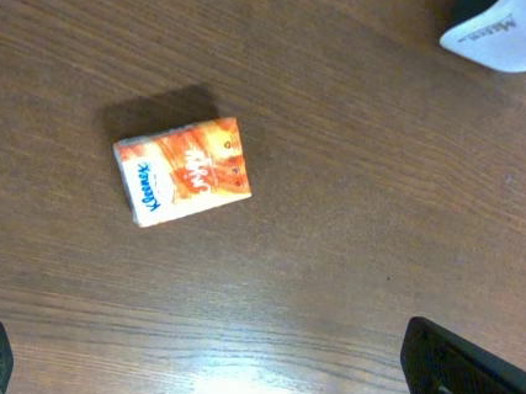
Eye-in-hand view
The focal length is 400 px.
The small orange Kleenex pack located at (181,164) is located 15.6 centimeters from the end effector's fingertips.
